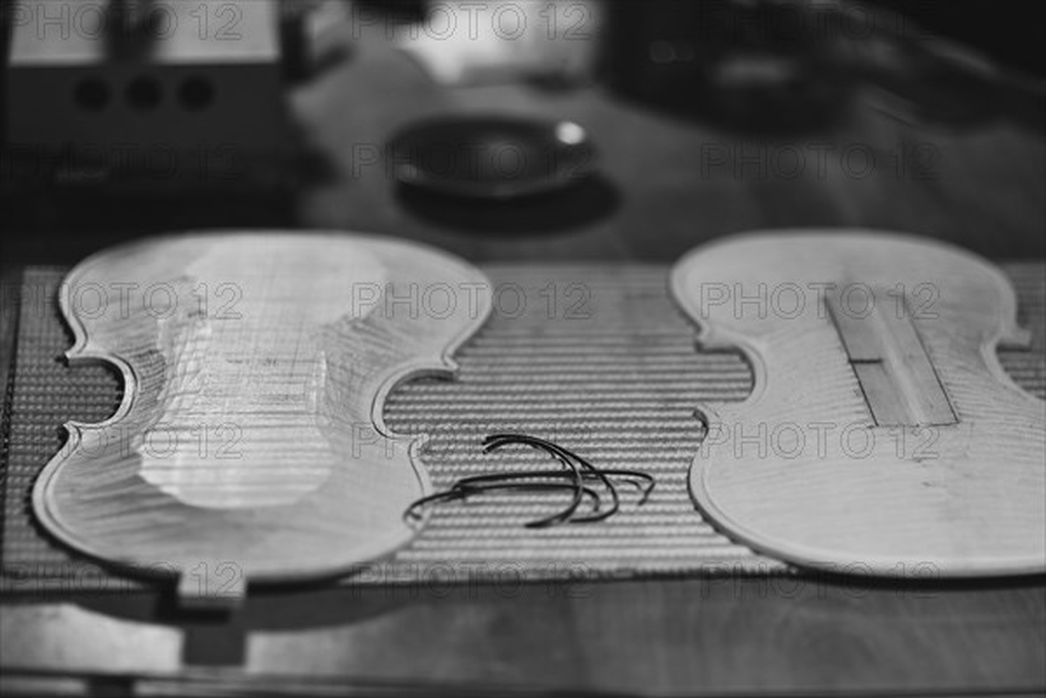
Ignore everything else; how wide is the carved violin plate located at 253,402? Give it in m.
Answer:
0.219
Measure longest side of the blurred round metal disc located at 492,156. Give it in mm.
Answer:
122
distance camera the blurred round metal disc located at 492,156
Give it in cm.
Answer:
119.7
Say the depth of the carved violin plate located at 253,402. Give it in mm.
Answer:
898
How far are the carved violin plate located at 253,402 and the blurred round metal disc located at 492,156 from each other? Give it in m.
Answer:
0.345
